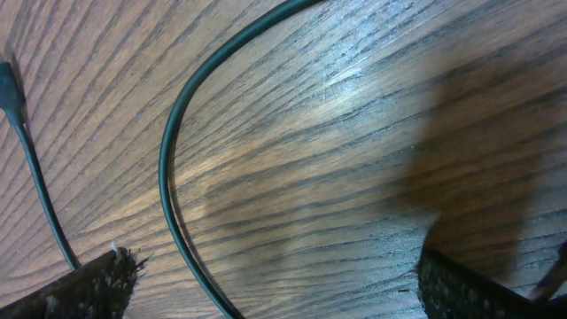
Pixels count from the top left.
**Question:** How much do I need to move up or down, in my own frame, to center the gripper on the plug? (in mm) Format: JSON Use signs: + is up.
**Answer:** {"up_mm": 32}

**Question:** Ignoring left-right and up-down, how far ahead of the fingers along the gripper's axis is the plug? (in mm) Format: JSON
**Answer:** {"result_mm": 83}

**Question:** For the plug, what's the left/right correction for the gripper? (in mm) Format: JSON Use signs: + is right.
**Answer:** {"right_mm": -148}

